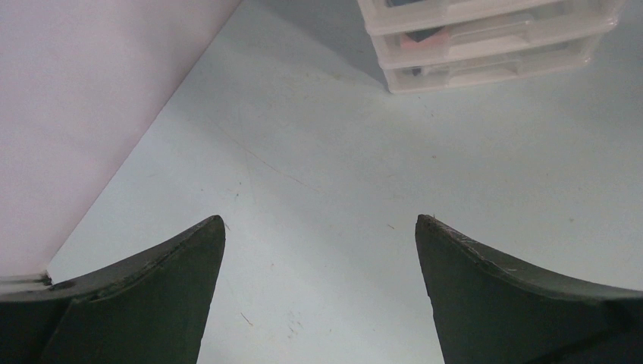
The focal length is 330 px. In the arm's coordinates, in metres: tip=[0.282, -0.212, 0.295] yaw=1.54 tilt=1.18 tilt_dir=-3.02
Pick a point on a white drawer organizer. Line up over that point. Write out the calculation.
White drawer organizer: at (490, 45)
Going straight down, the gripper lands at: (399, 254)
Gap right in the picture ≈ 0.116 m
Gap up in the picture ≈ 0.193 m
Picture right, in the arm's axes = (cos(yaw), sin(yaw)) = (cos(1.54), sin(1.54)) = (0.031, 1.000)
Picture up, in the arm's axes = (-sin(yaw), cos(yaw)) = (-1.000, 0.031)
Move = gap right * picture right + gap up * picture up = 0.116 * (0.031, 1.000) + 0.193 * (-1.000, 0.031) = (-0.189, 0.122) m
New position = tip + move = (0.282, -0.212) + (-0.189, 0.122) = (0.093, -0.090) m
Length of the move = sqrt((-0.189)^2 + 0.122^2) = 0.225 m
Lined up before the move (within 0.02 m)? 0.225 >= 0.02, so no
